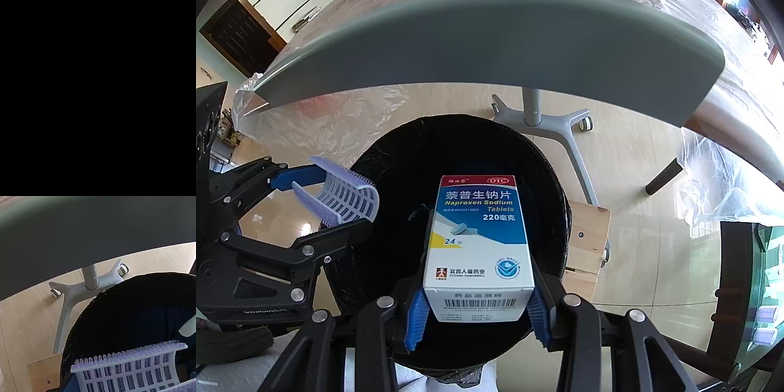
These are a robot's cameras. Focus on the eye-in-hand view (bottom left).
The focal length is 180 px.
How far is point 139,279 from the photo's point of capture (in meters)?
0.195

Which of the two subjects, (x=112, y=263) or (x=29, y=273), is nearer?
(x=29, y=273)

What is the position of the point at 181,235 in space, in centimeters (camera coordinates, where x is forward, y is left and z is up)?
(7.5, -3.8, 3.0)

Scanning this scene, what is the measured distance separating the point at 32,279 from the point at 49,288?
1022 mm

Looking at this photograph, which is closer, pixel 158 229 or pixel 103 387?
pixel 158 229

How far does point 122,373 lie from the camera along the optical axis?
90mm

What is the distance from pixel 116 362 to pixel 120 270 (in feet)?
3.139

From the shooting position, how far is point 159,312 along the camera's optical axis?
20.7 cm

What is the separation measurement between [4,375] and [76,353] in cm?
88.3

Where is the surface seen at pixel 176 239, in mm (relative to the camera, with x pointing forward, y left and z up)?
(77, -36, 28)

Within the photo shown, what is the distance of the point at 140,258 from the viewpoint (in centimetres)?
111.0

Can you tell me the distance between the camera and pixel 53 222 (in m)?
0.055

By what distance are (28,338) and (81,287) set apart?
0.417 m

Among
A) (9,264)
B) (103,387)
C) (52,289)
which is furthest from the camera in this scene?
(52,289)

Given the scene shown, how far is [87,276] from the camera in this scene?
72.4 centimetres

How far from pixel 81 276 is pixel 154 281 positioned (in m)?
0.844

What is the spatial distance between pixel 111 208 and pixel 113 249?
0.77 inches

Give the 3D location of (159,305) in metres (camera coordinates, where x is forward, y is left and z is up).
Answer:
(0.204, -0.074, -0.012)

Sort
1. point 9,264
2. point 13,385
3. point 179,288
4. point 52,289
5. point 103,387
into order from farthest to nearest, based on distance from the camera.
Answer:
point 52,289 > point 13,385 > point 179,288 > point 103,387 > point 9,264

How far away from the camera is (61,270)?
0.073 metres

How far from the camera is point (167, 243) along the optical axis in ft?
0.255

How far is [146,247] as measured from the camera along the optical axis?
77 mm

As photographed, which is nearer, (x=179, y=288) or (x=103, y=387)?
(x=103, y=387)
